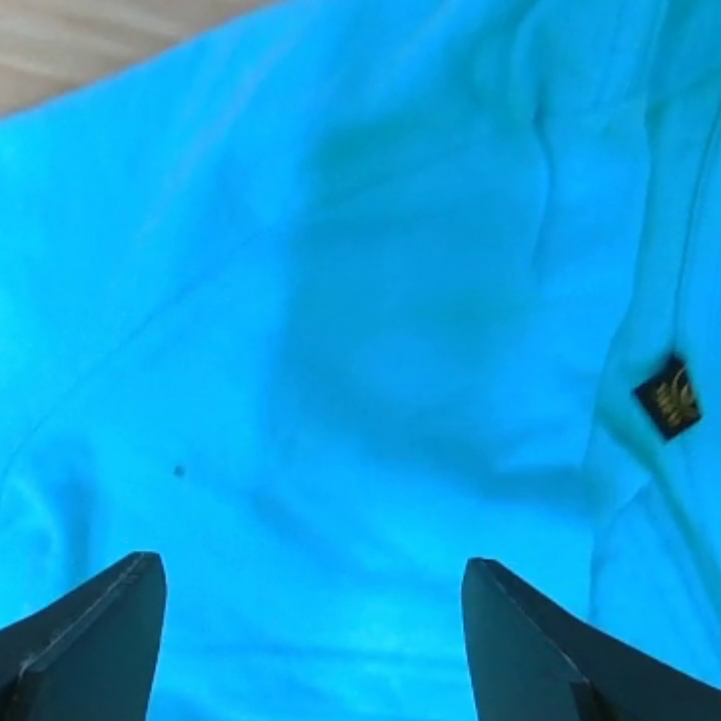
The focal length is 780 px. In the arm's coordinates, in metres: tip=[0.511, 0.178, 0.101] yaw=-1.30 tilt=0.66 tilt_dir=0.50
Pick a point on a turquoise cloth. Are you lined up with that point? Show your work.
Turquoise cloth: pixel (300, 310)
Going straight down, the gripper lands at: (360, 478)
Error right in the picture ~ -0.017 m
Error up in the picture ~ 0.046 m
Picture right, in the arm's axes = (cos(yaw), sin(yaw)) = (cos(-1.30), sin(-1.30)) = (0.267, -0.964)
Picture up, in the arm's axes = (-sin(yaw), cos(yaw)) = (0.964, 0.267)
Move = error right * picture right + error up * picture up = -0.017 * (0.267, -0.964) + 0.046 * (0.964, 0.267) = (0.040, 0.029) m
Goal = tip + move = (0.511, 0.178) + (0.040, 0.029) = (0.551, 0.207) m
Length of the move = sqrt(0.040**2 + 0.029**2) = 0.049 m
Lined up (within 0.02 m)? 0.049 >= 0.02, so no
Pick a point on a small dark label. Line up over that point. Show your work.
Small dark label: pixel (668, 394)
Going straight down, the gripper lands at: (360, 478)
Error right in the picture ~ 0.081 m
Error up in the picture ~ 0.026 m
Picture right, in the arm's axes = (cos(yaw), sin(yaw)) = (cos(-1.30), sin(-1.30)) = (0.267, -0.964)
Picture up, in the arm's axes = (-sin(yaw), cos(yaw)) = (0.964, 0.267)
Move = error right * picture right + error up * picture up = 0.081 * (0.267, -0.964) + 0.026 * (0.964, 0.267) = (0.047, -0.071) m
Goal = tip + move = (0.511, 0.178) + (0.047, -0.071) = (0.558, 0.107) m
Length of the move = sqrt(0.047**2 + (-0.071)**2) = 0.085 m
Lined up before the move (within 0.02 m)? 0.085 >= 0.02, so no
